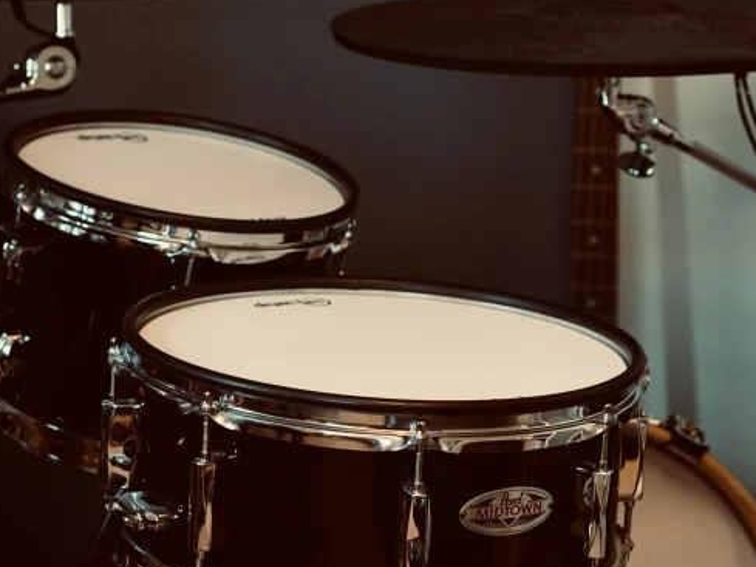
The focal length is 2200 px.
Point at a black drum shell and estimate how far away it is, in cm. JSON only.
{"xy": [360, 519], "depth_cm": 145.2}
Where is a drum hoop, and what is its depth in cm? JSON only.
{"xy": [364, 408], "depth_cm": 142.5}
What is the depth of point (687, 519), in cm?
197.7
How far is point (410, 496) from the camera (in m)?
1.438
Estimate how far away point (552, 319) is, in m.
1.674
